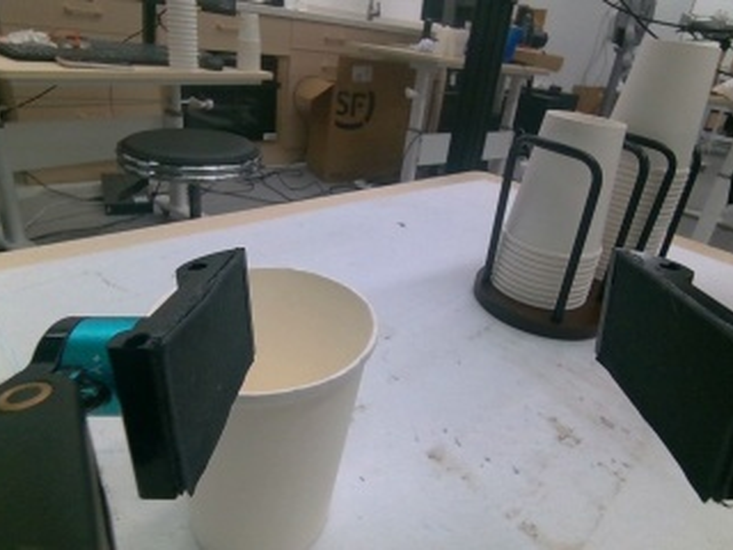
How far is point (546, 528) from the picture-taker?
0.209 m

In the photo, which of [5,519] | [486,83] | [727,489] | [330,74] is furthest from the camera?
[330,74]

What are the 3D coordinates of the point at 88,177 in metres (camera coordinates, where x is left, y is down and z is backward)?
(1.222, -0.428, -2.217)

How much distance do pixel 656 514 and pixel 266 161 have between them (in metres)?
2.868

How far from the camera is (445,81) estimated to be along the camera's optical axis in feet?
8.517

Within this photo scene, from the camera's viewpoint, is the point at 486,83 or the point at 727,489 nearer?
the point at 727,489

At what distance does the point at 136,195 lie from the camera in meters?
2.075

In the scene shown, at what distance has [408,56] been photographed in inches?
86.85

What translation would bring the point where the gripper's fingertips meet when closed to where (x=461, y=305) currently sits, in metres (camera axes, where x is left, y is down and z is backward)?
(-0.059, 0.016, -0.263)

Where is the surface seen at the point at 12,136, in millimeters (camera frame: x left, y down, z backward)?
(1081, -424, -1546)

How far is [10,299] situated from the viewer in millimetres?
318

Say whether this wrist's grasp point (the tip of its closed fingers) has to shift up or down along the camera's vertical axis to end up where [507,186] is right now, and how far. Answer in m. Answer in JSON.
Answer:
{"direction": "up", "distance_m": 0.071}

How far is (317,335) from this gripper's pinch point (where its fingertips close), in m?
0.089

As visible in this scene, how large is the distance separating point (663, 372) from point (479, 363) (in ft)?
0.761

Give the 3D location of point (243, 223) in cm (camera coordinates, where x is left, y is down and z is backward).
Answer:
(11.4, -4.8, -47.0)

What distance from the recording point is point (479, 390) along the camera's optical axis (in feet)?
0.941

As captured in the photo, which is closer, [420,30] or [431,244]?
[431,244]

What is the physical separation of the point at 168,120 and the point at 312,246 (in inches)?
66.13

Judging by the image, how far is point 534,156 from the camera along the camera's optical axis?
1.127ft

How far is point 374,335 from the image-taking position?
0.162m

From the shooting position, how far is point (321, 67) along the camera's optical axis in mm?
2795

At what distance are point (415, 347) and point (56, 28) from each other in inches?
89.94

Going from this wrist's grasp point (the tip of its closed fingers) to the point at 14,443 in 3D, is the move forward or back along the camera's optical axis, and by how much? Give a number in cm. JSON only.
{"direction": "back", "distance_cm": 5.9}

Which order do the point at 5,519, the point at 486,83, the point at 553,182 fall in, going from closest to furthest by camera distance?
1. the point at 5,519
2. the point at 553,182
3. the point at 486,83

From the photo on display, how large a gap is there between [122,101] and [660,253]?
6.929 ft

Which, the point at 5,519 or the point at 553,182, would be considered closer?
the point at 5,519

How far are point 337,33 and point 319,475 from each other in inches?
115.57
